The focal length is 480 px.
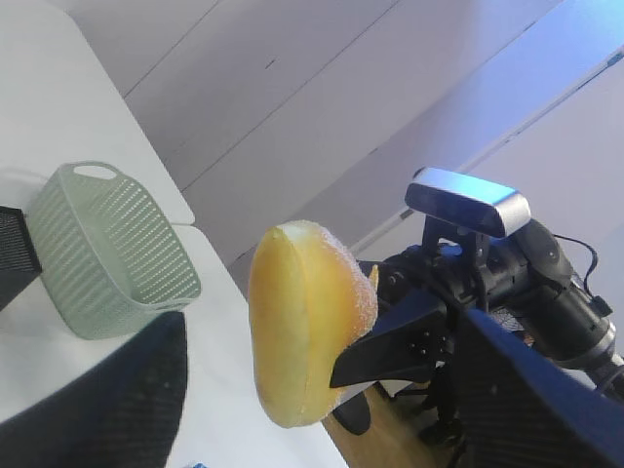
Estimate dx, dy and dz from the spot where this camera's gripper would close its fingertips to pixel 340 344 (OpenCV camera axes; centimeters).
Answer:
(1.3, 3.8, 14.3)

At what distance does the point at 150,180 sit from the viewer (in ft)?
2.955

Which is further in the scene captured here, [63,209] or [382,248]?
[382,248]

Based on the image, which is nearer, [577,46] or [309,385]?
[309,385]

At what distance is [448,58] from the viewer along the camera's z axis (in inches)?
65.87

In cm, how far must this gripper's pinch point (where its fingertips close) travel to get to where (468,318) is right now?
3.6

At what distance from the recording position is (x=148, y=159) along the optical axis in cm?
94.8

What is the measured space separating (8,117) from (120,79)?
730 mm

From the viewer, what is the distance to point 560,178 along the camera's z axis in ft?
4.517

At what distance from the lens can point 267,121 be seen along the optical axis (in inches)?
73.48

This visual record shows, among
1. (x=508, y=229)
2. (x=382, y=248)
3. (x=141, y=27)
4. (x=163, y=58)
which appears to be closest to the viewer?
(x=508, y=229)

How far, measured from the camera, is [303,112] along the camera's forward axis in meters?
1.825

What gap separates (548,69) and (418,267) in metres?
1.356

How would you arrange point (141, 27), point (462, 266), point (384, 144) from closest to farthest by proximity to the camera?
point (462, 266), point (141, 27), point (384, 144)

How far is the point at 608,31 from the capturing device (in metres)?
1.367

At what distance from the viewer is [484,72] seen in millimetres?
1619

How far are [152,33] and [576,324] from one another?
4.108 feet

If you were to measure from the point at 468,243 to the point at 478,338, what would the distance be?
255mm

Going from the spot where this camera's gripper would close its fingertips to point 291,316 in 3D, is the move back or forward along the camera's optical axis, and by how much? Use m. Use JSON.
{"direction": "forward", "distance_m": 0.134}

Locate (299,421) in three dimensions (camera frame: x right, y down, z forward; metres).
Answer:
(-0.007, 0.113, 0.268)

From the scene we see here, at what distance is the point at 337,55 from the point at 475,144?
24.37 inches

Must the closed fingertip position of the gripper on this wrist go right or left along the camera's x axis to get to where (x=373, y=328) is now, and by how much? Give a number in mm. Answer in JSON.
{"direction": "right", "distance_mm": 34}

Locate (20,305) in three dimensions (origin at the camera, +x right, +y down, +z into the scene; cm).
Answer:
(-30.7, 9.2, 50.9)

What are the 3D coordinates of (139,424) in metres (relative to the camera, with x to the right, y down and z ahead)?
(-0.033, 0.039, 0.092)

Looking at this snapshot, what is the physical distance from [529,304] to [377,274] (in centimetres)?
14.3

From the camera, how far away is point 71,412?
0.076 metres
